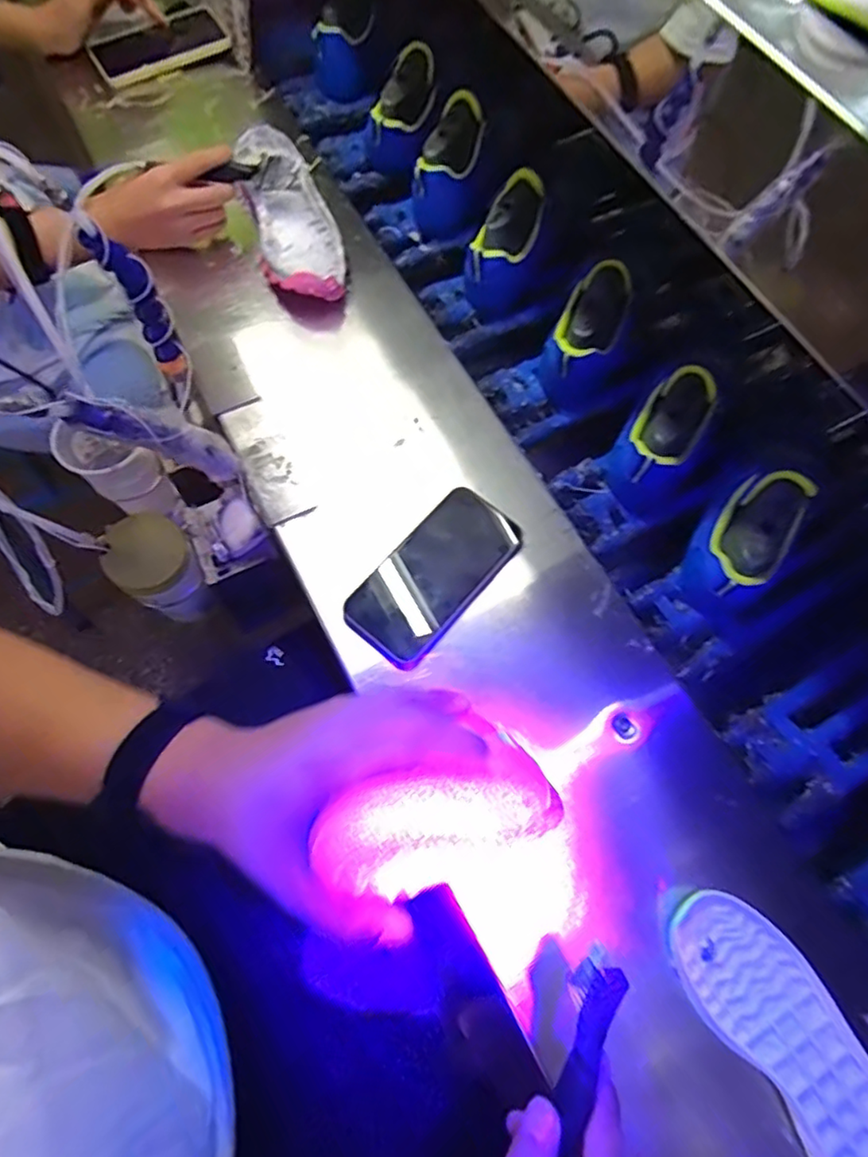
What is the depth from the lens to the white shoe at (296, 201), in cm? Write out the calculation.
Edges: (267, 123), (314, 298)
Physical size across the view ≈ 18.7 cm
Size in pixels = sqrt((314 - 267)^2 + (298 - 123)^2) = 181 px
Focal length ≈ 620 px
Depth = focal length * physical size / size in pixels = 620 * 18.7 / 181 = 64.1 cm
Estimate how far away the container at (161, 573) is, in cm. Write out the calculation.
Edges: (101, 567), (200, 567)
Physical size across the view ≈ 9.7 cm
Size in pixels = 200 - 101 = 99 px
Depth = focal length * physical size / size in pixels = 620 * 9.7 / 99 = 60.7 cm
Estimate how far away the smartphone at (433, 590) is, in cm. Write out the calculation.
Edges: (494, 506), (370, 645)
Physical size across the view ≈ 15.9 cm
Size in pixels = sqrt((494 - 370)^2 + (645 - 506)^2) = 186 px
Depth = focal length * physical size / size in pixels = 620 * 15.9 / 186 = 53.0 cm
